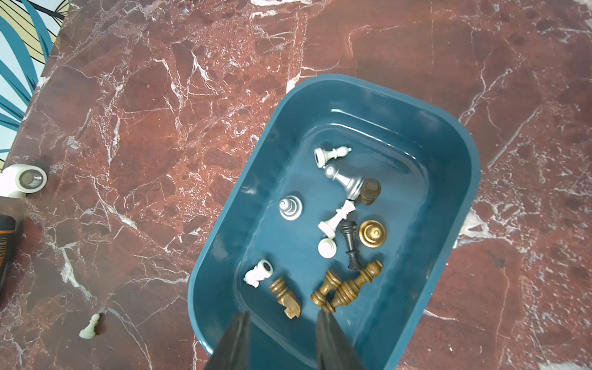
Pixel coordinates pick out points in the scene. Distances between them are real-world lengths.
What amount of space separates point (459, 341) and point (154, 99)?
0.438m

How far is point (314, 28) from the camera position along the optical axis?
0.992ft

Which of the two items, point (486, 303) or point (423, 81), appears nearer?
point (486, 303)

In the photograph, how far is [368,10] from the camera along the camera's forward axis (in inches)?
11.48

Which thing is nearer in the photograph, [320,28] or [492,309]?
[492,309]

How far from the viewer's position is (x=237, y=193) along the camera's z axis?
21.1 cm

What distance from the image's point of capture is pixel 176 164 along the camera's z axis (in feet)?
1.006

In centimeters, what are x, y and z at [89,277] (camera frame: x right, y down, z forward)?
(-27.7, 11.5, 30.1)

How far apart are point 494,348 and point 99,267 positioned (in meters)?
0.436

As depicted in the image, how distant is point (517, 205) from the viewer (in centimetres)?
22.7

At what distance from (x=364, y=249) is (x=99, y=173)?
0.371 metres

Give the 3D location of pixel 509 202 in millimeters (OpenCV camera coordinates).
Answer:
(191, 15, 228)

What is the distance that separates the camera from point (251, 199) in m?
0.235

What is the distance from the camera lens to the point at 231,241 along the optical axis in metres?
0.234

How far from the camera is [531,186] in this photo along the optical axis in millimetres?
227

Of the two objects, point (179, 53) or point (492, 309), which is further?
point (179, 53)

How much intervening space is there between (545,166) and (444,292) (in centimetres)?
13.8

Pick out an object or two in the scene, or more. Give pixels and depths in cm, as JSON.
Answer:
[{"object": "pale pawn", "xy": [88, 333], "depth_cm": 27.5}, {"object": "pipe elbow", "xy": [21, 180], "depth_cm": 32.1}]
